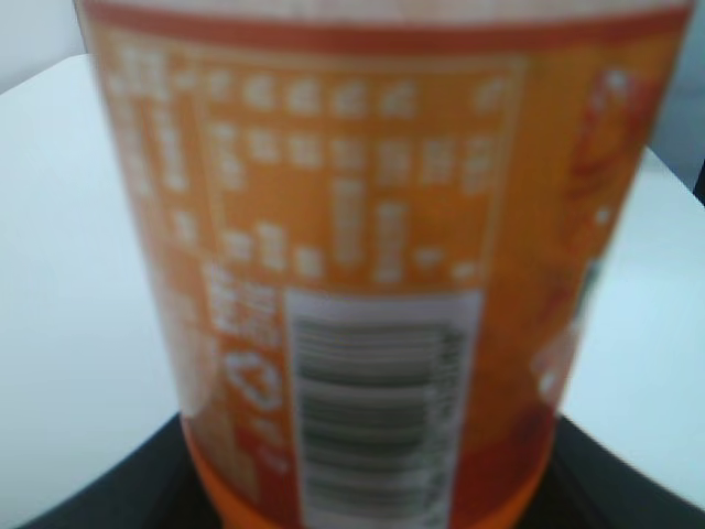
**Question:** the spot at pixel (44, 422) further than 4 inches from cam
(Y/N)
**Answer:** Y

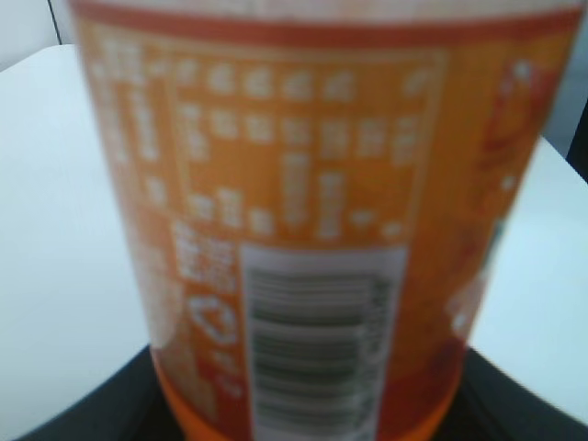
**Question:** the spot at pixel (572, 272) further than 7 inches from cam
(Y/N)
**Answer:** Y

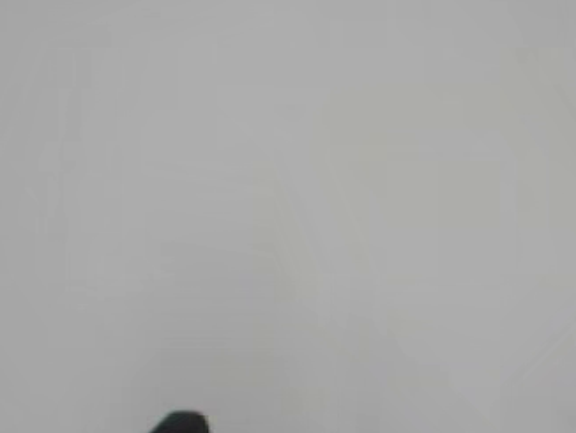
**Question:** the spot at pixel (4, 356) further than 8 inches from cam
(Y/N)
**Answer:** Y

